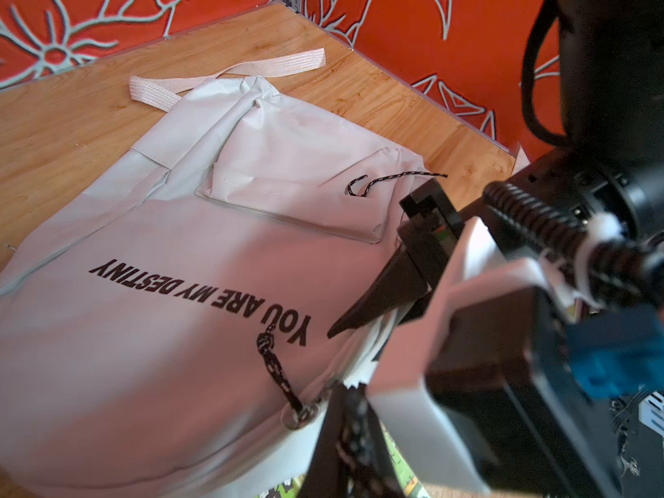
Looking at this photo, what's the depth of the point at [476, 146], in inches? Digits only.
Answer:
18.5
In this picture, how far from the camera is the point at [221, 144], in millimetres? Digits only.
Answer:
343
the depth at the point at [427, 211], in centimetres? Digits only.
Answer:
13.3
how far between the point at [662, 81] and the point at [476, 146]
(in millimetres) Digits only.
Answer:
434
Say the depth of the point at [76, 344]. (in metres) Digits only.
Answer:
0.213
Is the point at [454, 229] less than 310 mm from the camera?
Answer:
Yep.
